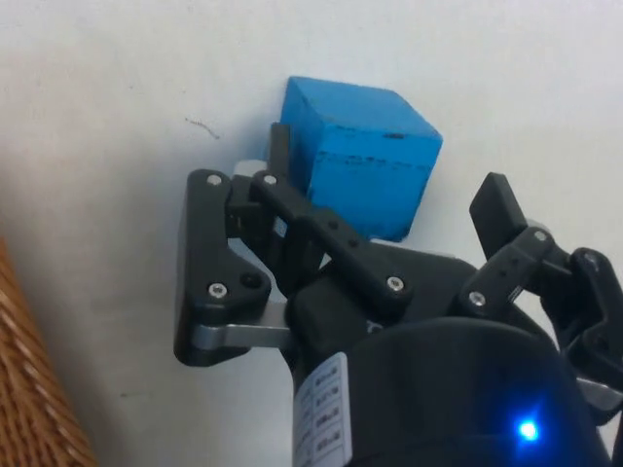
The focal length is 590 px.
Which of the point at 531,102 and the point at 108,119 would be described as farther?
the point at 531,102

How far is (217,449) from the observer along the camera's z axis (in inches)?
14.35

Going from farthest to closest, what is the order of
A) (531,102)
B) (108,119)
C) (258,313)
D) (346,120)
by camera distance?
(531,102) > (108,119) > (346,120) > (258,313)

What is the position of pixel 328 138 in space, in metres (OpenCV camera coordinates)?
(0.005, -0.037, 0.210)

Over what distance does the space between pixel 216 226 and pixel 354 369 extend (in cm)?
6.6

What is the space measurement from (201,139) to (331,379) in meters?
0.158

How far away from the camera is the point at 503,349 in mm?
119

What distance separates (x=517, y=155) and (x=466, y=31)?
0.075m

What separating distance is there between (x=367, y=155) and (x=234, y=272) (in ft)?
0.290

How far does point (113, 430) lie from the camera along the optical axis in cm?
33.1

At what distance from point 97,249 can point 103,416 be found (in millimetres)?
110

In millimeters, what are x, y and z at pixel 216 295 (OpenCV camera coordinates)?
(-23, 12, 140)

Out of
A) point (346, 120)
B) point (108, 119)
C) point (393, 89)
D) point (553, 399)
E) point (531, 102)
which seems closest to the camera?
point (553, 399)

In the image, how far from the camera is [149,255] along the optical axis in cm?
27.5

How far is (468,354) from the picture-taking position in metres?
0.116

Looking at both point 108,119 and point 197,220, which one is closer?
point 197,220

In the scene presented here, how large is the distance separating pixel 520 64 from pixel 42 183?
0.706ft

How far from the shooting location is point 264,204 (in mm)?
183

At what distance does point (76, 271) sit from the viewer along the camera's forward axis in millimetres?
269

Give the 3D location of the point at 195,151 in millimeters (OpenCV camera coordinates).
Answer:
(-50, -39, 252)

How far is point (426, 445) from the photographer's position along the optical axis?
100 mm

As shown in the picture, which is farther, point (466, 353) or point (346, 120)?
point (346, 120)

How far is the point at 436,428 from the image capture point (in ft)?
0.336
